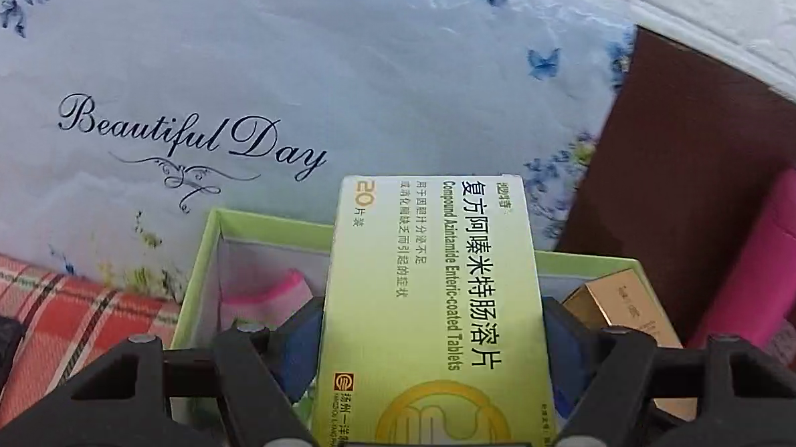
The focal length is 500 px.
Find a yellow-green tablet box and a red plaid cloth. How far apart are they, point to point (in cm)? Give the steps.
Yellow-green tablet box: pixel (433, 308), depth ~ 13.6 cm
Red plaid cloth: pixel (59, 308), depth ~ 26.8 cm
Offset across the image ~ 26.8 cm
Depth offset = 26.8 - 13.6 = 13.2 cm
Total distance = sqrt(offset across the image**2 + depth offset**2) = sqrt(26.8**2 + 13.2**2) = 29.9 cm
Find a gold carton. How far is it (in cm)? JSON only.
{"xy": [625, 308], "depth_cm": 30.3}
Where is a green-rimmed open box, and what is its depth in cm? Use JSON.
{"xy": [199, 262], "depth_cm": 23.4}
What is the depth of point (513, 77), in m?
0.263
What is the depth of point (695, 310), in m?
0.388
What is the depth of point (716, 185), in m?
0.319
